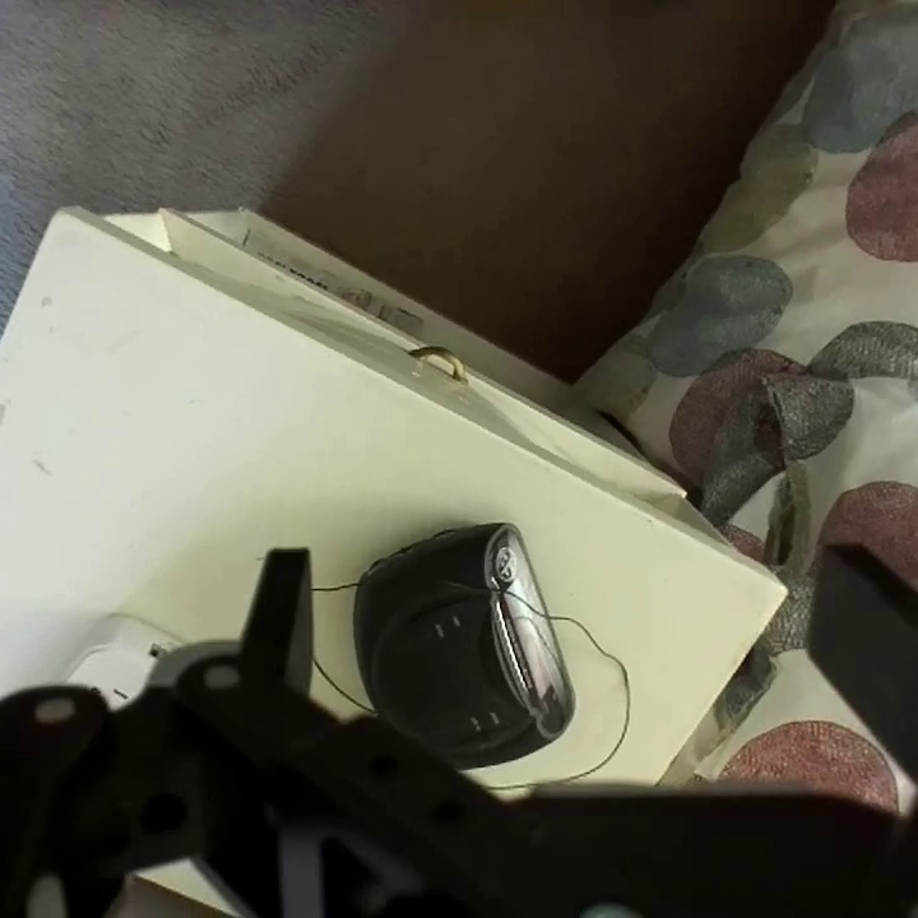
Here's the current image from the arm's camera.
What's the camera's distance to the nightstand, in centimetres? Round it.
51
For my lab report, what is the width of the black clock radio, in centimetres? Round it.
11
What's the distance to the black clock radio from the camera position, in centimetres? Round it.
50
